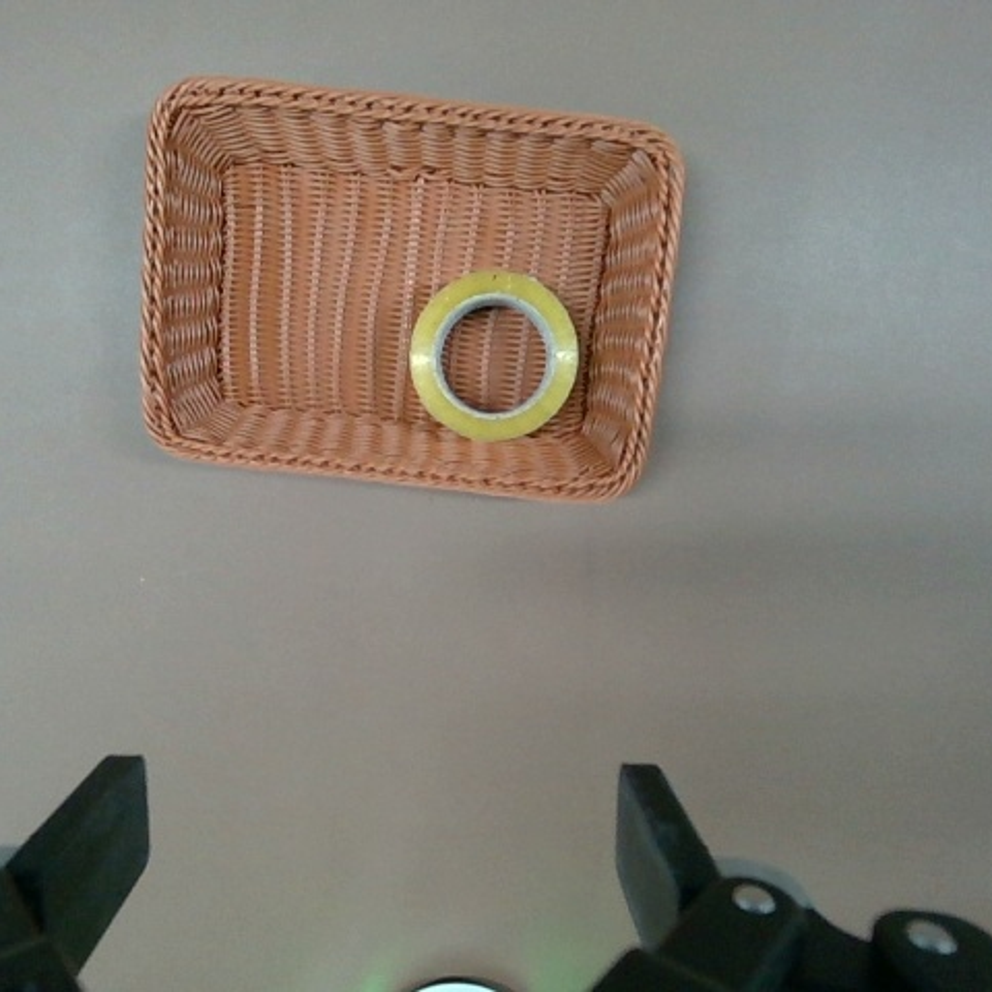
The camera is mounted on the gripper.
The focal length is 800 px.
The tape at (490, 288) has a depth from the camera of 53.5 cm.
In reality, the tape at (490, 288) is 11.2 cm wide.
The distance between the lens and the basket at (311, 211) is 57.4 cm.
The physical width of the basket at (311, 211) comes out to 34.6 cm.
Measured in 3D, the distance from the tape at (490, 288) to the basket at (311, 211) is 14.8 cm.
